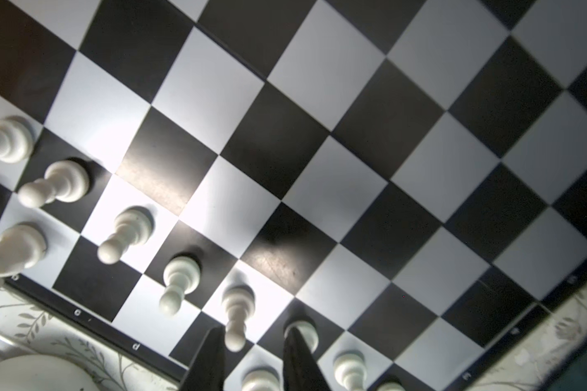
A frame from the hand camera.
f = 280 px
<question>If a marble started at the white pawn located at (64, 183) and rolled straight toward the right edge of the photo, would it cross the photo's centre line?
a) no b) yes</question>
<answer>b</answer>
<question>Which direction, left or right, do you sweep the white pawn to get it closer to the gripper, as the camera sees it?
a) right b) left</question>
<answer>a</answer>
